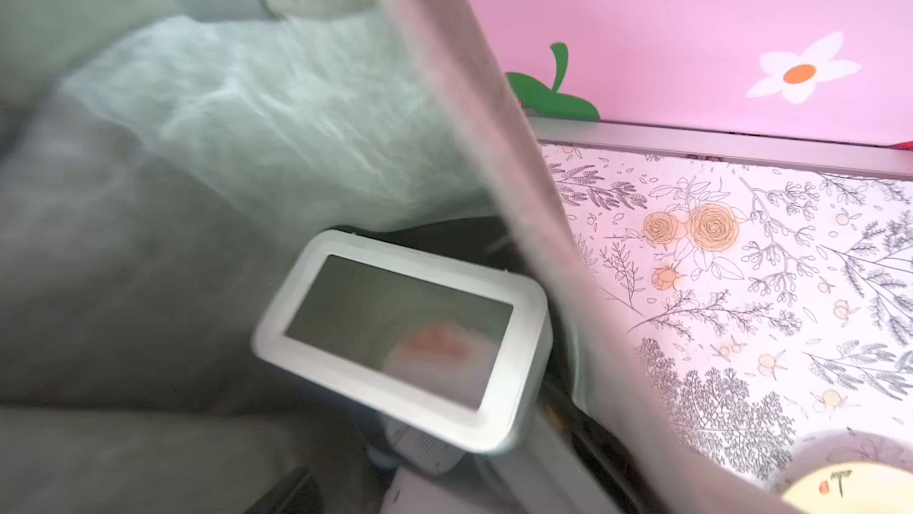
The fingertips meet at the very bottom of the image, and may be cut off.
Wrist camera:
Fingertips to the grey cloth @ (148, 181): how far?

roughly 15.2 cm

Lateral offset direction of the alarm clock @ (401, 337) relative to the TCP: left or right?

left

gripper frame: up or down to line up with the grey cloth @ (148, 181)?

up

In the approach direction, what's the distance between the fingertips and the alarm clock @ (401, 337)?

roughly 7.3 cm

